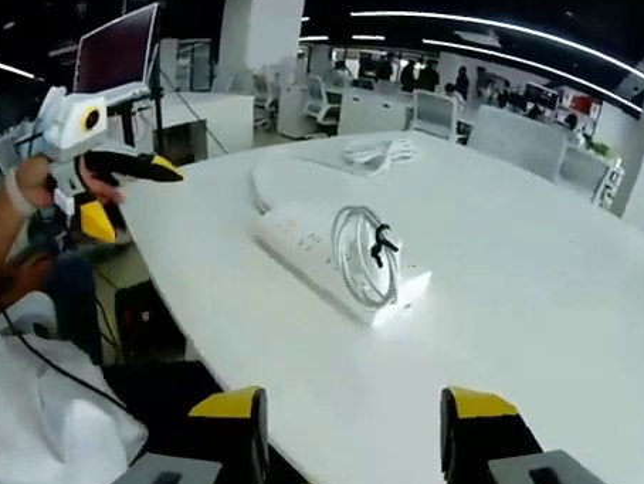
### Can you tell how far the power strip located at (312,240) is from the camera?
0.327 m.

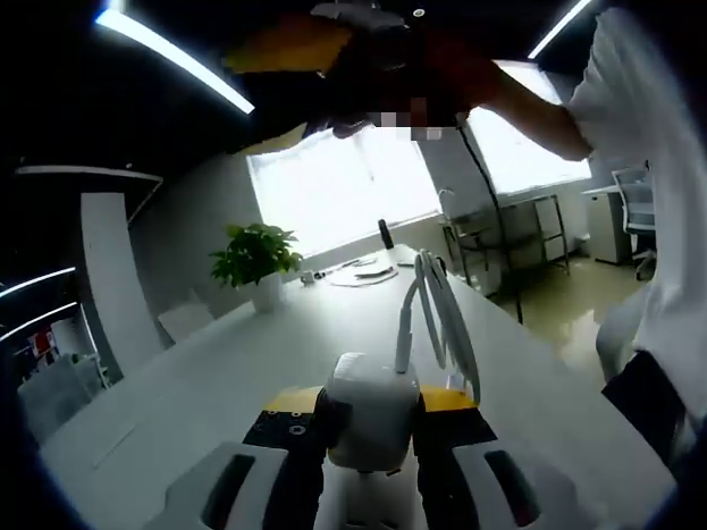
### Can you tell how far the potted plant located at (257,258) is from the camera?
0.803 m.

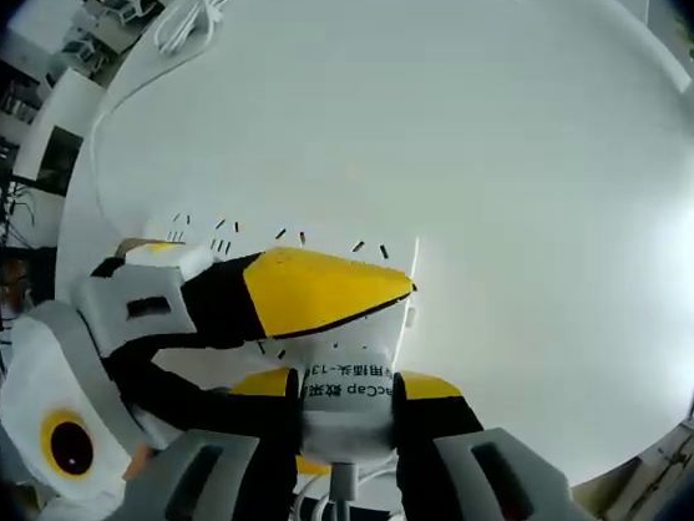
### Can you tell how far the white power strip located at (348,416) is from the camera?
0.077 m.

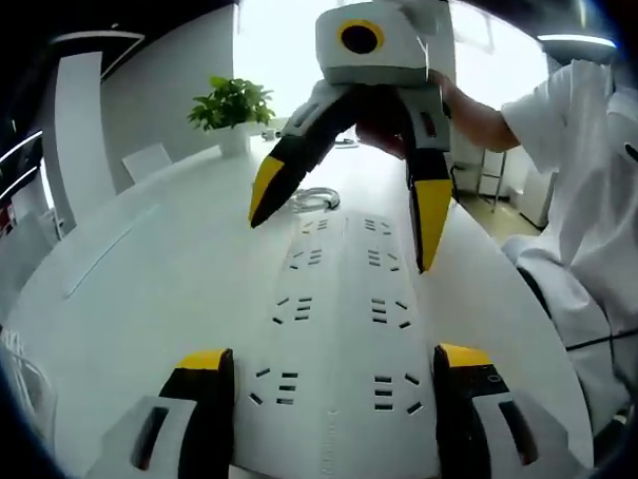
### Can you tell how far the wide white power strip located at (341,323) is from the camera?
0.106 m.

